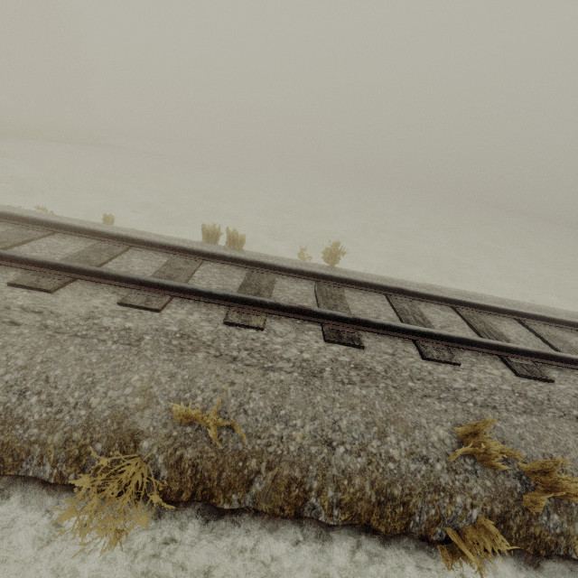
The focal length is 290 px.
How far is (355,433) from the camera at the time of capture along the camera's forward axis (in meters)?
2.98

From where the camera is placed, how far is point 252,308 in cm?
428

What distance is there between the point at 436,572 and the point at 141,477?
2.87 meters

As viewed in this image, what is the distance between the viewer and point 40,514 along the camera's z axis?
2.53 m

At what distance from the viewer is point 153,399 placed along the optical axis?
2887 mm

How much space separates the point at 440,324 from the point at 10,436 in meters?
5.85

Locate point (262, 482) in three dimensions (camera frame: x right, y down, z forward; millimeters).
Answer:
(-246, 1786, 2664)

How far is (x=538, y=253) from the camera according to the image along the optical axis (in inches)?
861

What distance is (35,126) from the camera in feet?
77.6

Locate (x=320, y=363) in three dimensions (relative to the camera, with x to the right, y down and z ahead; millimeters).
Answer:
(396, 947, 3672)

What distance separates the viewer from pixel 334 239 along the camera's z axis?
14.3m

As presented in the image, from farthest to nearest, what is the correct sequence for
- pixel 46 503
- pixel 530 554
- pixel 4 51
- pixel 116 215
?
pixel 4 51 → pixel 116 215 → pixel 530 554 → pixel 46 503

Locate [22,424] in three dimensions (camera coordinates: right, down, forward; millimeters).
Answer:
(-2437, 1241, 2639)

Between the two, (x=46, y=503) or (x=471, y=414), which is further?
(x=471, y=414)

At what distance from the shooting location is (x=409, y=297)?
5.82 metres

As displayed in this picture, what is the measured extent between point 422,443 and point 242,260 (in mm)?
4084

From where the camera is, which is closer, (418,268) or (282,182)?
(418,268)

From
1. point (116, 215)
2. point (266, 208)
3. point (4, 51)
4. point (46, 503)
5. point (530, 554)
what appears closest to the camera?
point (46, 503)

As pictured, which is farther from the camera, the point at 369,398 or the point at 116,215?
the point at 116,215

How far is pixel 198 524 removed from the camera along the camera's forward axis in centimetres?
262
